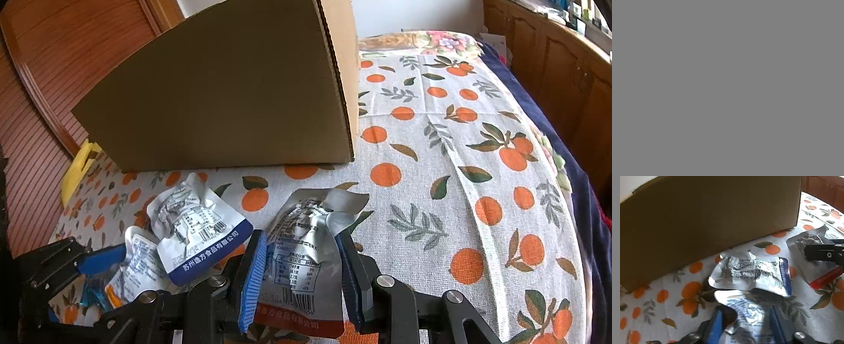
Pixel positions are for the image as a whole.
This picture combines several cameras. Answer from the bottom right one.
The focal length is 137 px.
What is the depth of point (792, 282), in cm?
14.9
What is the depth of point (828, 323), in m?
0.12
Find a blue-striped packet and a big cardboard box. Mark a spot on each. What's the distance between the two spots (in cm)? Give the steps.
Blue-striped packet: pixel (751, 274), depth ~ 13.7 cm
Big cardboard box: pixel (696, 220), depth ~ 13.8 cm
Gap in the image plane ~ 8.7 cm
Depth gap = 13.8 - 13.7 = 0.1 cm
Distance = sqrt(gap in the image plane**2 + depth gap**2) = sqrt(8.7**2 + 0.1**2) = 8.7 cm
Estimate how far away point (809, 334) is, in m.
0.11
